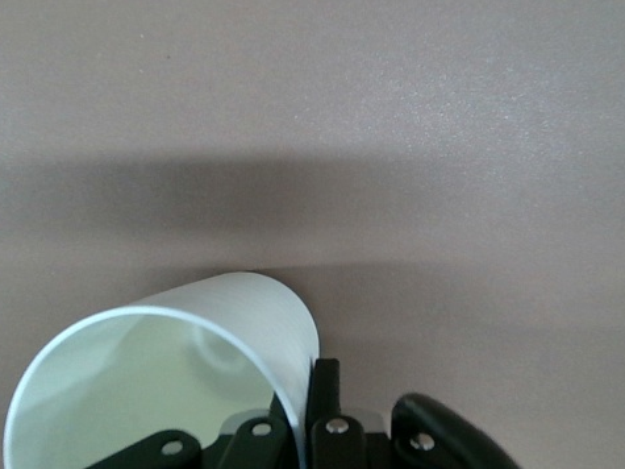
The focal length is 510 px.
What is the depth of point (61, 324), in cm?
20.0
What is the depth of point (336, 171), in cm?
19.2
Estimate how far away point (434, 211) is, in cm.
19.2
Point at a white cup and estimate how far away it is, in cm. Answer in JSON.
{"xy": [191, 356], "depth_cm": 20.5}
